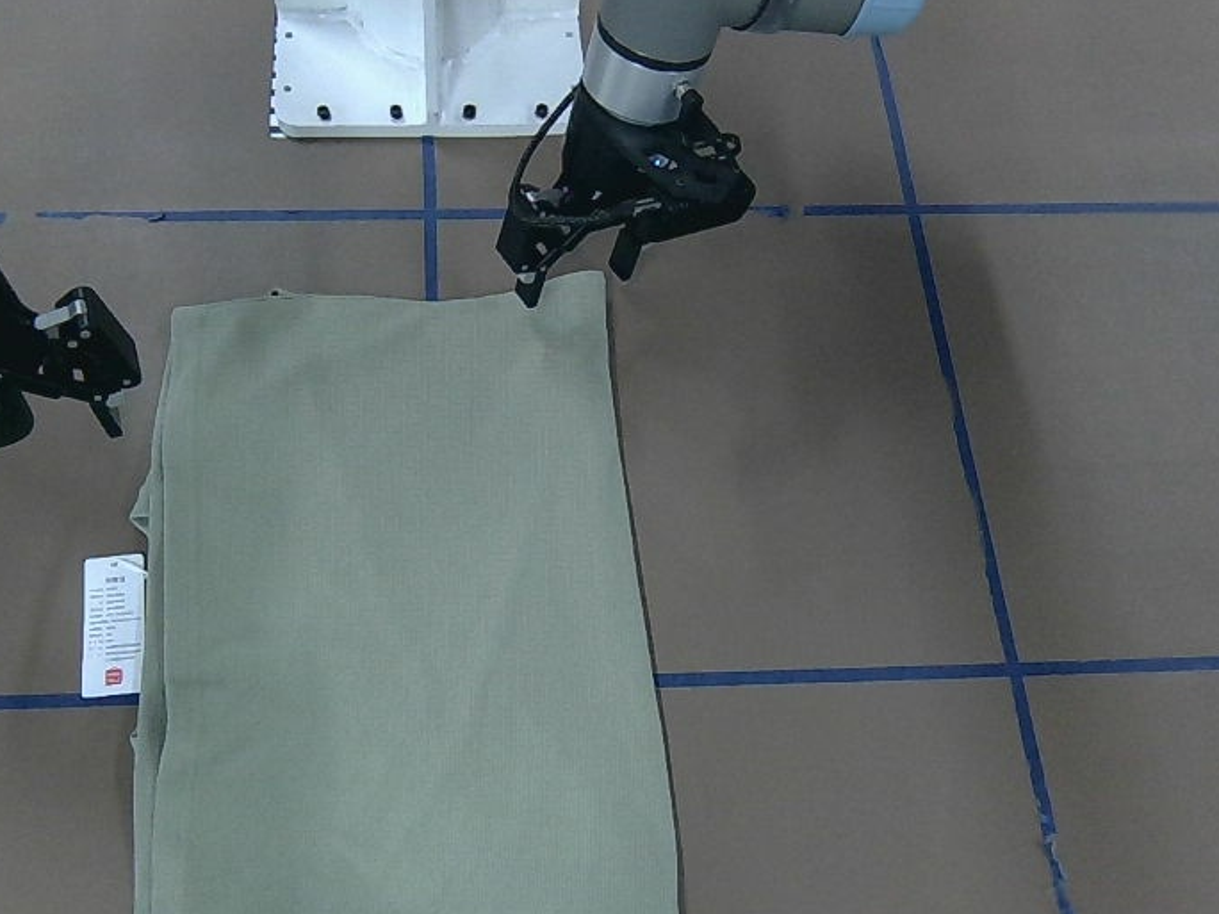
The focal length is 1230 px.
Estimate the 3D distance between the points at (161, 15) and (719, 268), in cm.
53.7
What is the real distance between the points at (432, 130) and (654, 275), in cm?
22.6
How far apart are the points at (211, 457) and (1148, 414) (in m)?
0.716
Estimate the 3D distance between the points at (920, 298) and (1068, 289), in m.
0.125
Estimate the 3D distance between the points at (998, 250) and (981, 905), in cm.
53.0
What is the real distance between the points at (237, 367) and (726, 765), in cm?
45.6
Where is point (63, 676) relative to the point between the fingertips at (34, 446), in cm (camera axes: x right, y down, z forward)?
-2.4, 14.7, 10.8
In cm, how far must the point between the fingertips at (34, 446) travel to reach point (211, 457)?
18.4
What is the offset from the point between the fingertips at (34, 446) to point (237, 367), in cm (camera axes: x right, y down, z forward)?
7.1, -7.2, 20.3
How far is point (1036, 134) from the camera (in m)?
1.067
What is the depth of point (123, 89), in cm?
103.6
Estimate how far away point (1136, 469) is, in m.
0.928
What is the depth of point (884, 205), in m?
1.019
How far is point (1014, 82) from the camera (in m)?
1.082
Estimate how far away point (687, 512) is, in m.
0.896
